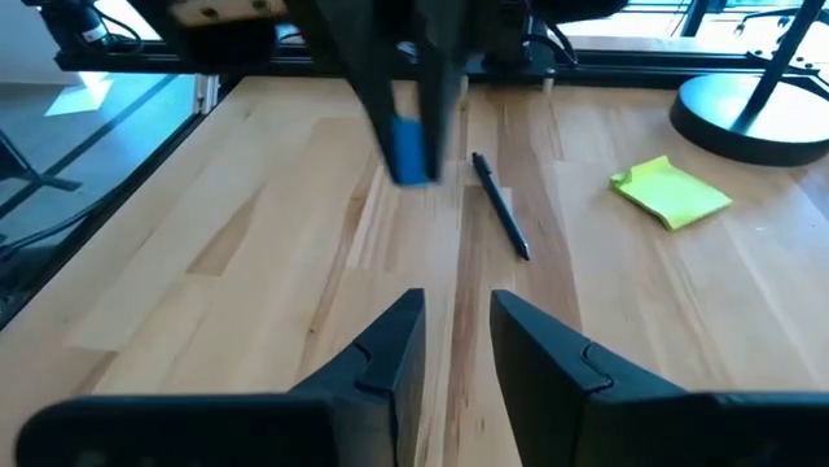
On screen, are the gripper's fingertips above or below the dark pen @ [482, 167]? Below.
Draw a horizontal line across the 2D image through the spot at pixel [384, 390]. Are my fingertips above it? Yes.
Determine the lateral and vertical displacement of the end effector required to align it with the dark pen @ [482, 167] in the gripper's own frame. Right 46 mm, down 28 mm.
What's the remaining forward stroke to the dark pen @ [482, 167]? Approximately 310 mm.
